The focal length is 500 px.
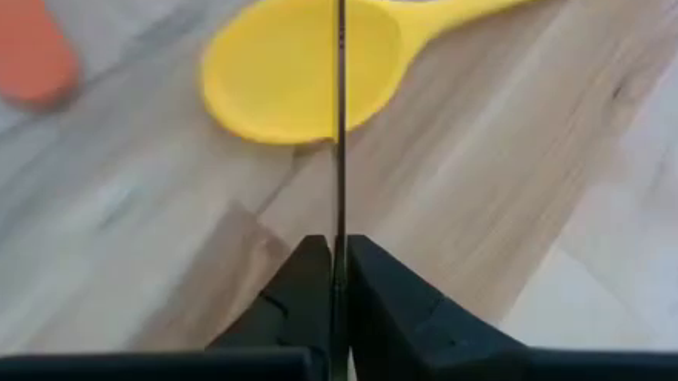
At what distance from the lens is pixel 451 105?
0.160 meters

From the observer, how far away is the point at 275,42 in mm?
136

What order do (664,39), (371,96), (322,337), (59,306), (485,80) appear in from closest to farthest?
(322,337), (59,306), (371,96), (485,80), (664,39)

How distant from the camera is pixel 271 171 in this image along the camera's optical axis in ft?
0.456

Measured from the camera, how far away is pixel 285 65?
0.446 feet

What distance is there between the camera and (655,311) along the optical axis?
6.59 inches

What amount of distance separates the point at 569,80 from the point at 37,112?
0.166m

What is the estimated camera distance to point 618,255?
16.7 centimetres

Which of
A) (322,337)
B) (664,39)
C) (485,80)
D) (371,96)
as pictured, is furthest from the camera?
(664,39)

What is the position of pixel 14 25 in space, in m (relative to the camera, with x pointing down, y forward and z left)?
(-0.044, 0.123, 0.086)

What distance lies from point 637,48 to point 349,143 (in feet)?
0.383

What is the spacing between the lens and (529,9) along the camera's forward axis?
0.175 metres

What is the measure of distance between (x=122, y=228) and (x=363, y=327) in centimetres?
7.4

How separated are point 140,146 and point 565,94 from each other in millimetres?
138

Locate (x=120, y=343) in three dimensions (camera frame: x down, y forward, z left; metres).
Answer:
(0.038, 0.120, 0.054)

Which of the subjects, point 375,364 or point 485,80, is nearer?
point 375,364

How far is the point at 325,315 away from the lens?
7.0 cm

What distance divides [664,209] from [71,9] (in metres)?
0.197

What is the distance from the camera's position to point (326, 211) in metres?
0.142

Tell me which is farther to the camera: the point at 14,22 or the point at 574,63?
the point at 574,63

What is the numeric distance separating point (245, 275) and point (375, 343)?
0.063 metres

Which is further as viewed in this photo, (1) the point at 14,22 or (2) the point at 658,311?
(2) the point at 658,311

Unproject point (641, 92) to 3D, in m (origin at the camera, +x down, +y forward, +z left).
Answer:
(-0.034, 0.182, -0.106)
